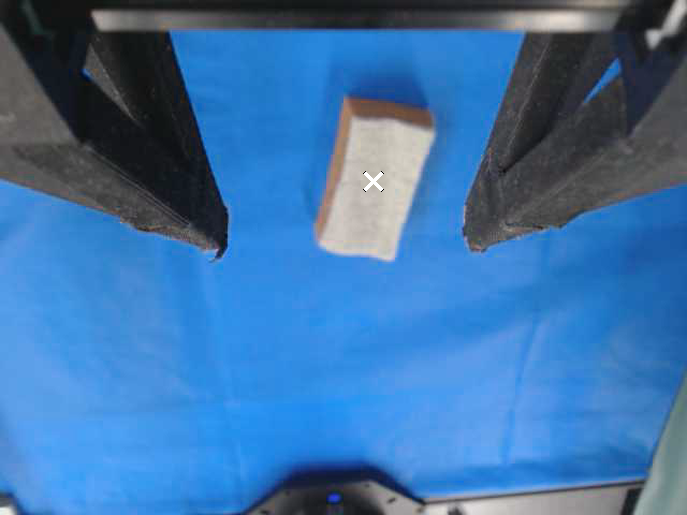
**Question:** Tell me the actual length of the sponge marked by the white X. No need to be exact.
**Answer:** 11 centimetres

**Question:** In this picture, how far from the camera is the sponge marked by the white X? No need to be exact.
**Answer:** 45 centimetres

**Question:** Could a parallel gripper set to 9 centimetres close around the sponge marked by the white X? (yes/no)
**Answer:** yes

